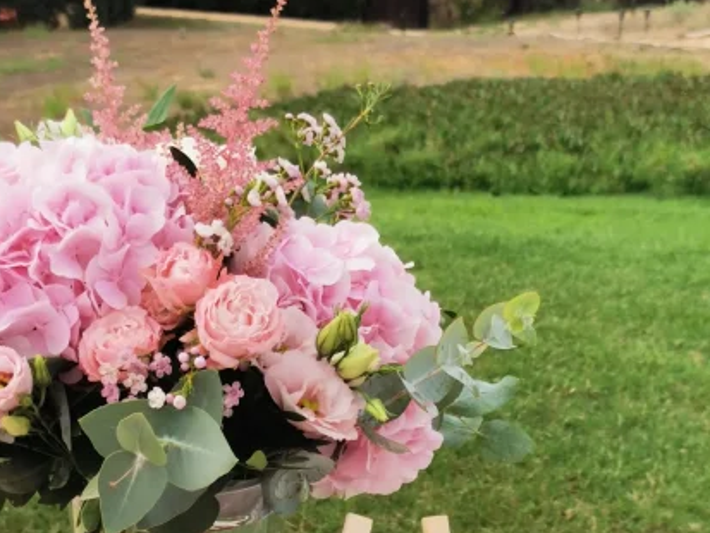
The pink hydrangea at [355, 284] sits 0.932 m from the camera.
